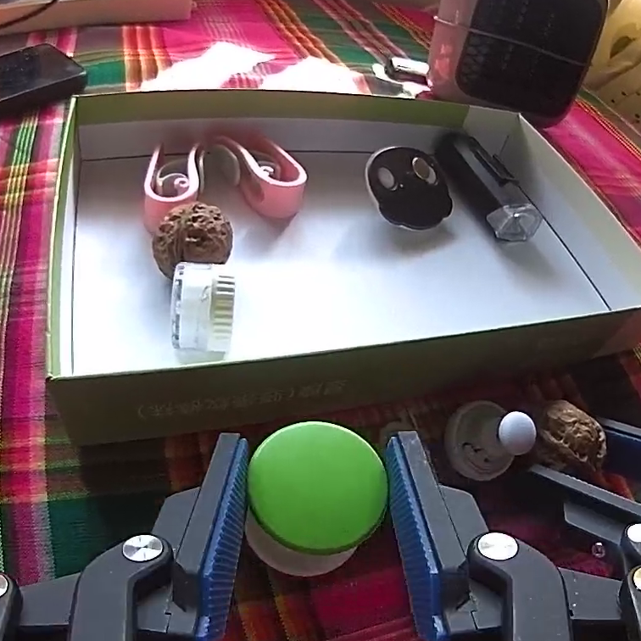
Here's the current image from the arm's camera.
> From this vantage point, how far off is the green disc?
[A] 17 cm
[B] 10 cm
B
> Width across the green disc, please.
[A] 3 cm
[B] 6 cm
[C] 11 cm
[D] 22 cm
A
